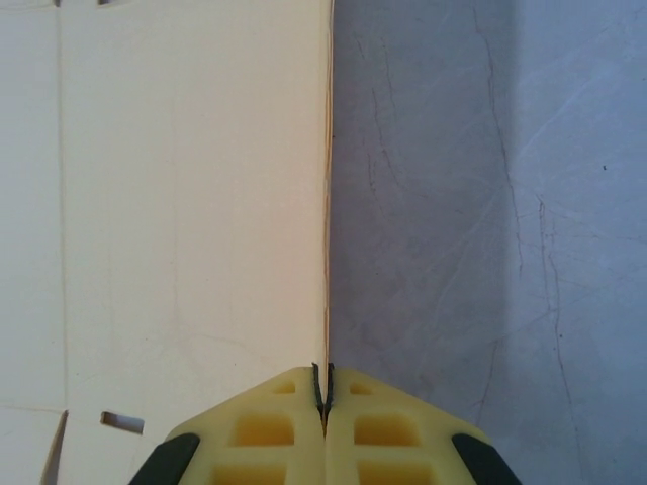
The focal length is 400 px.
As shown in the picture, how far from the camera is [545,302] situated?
0.107 meters

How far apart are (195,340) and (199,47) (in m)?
0.096

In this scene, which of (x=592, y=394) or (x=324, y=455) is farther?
(x=592, y=394)

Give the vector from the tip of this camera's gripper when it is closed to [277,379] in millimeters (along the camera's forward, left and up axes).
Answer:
(-8, 10, 6)

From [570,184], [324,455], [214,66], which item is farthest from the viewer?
[214,66]

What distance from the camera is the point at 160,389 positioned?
0.136m

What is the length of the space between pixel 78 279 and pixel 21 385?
5.1 centimetres

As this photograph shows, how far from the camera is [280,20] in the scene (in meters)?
0.121

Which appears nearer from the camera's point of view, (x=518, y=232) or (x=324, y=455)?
(x=324, y=455)

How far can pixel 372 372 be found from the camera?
0.120 m

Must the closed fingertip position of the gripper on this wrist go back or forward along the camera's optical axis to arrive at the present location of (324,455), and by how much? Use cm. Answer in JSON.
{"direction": "back", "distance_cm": 3.5}

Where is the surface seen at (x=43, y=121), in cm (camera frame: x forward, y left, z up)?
(14.6, 10.2, 4.5)

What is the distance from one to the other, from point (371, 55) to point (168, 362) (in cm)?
11.8

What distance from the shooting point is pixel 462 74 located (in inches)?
4.30

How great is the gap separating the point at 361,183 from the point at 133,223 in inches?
3.14

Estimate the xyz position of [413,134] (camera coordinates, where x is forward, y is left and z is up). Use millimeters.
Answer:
(113, -27, 31)

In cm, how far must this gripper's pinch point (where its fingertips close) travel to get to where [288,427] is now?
2.5

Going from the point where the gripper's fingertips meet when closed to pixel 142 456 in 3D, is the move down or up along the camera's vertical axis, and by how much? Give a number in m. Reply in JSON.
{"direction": "down", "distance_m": 0.039}

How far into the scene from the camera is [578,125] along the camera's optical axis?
0.103 m

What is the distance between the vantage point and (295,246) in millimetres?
122

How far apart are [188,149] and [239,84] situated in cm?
2.7

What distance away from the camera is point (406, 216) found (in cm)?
11.5

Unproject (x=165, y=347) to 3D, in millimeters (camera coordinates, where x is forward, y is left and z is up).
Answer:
(135, 52, -35)

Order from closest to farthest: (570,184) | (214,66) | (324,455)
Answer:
(324,455), (570,184), (214,66)

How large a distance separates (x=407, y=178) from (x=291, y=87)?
4.5 cm

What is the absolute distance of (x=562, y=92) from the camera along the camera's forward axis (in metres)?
0.103
